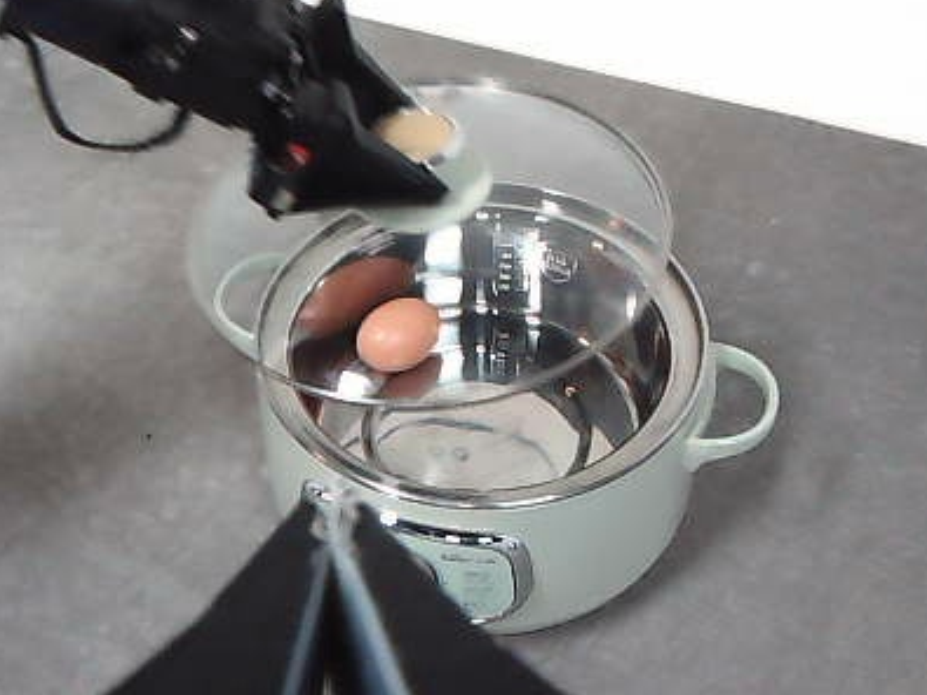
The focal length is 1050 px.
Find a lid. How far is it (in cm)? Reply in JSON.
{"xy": [536, 261], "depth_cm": 62.0}
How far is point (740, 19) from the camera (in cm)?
84.5
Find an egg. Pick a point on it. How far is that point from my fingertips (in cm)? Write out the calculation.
Where the fingertips would meet: pixel (342, 523), depth ~ 13.4 cm
Egg: pixel (395, 334), depth ~ 63.1 cm
Ahead = object depth - fingertip depth = 63.1 - 13.4 = 49.7 cm
Right of the fingertips ~ 3.1 cm
Down from the fingertips ~ -1.6 cm
Distance = sqrt(ahead**2 + right**2 + down**2) = sqrt(49.7**2 + 3.1**2 + (-1.6)**2) = 49.8 cm
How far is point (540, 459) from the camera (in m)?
0.632
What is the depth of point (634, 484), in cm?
49.9
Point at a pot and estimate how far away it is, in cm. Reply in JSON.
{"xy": [606, 510], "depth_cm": 50.0}
